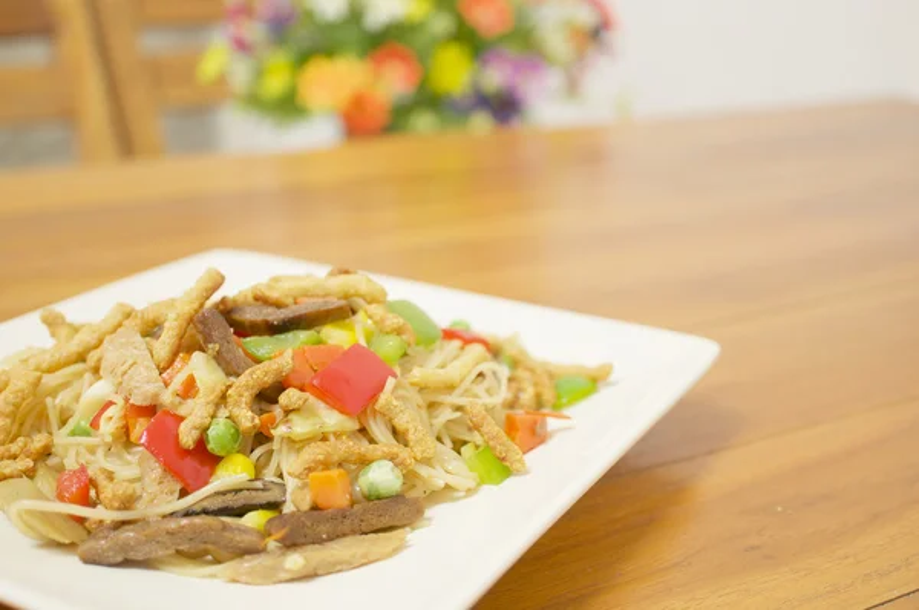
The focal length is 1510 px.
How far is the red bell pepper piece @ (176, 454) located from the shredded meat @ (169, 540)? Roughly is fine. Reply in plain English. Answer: Roughly 4 cm.
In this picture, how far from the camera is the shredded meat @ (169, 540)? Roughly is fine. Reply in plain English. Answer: The camera is 35 cm from the shredded meat @ (169, 540).
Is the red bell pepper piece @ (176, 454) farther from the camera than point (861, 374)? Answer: no
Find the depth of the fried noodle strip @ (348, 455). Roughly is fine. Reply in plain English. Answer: I'd say 38 cm.
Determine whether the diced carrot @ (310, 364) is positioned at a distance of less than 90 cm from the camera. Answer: yes
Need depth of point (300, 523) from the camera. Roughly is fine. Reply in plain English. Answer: Close to 36 cm.
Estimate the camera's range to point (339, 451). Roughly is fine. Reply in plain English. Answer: About 38 cm from the camera.
